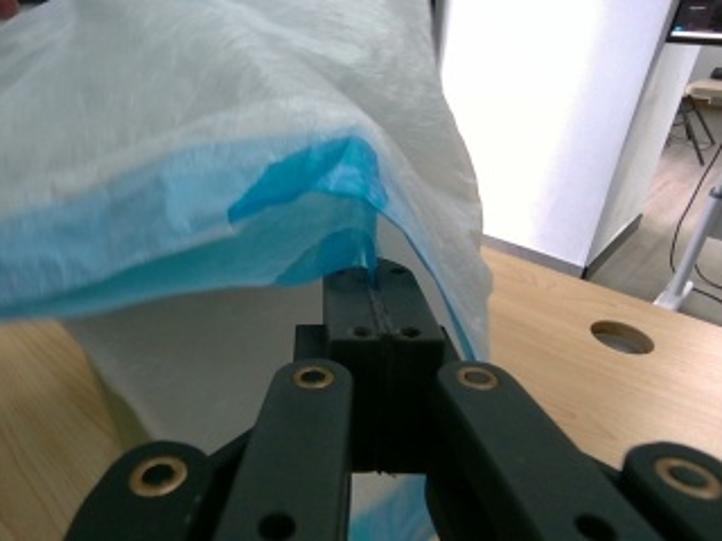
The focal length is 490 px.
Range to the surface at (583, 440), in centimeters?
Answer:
33.1 cm.
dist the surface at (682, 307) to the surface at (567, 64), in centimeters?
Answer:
90.1 cm.
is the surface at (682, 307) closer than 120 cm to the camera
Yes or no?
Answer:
No.
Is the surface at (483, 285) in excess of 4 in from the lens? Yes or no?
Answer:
Yes.
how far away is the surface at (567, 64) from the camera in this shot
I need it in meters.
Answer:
1.603 m.
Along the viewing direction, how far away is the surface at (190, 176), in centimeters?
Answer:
11.1 cm.
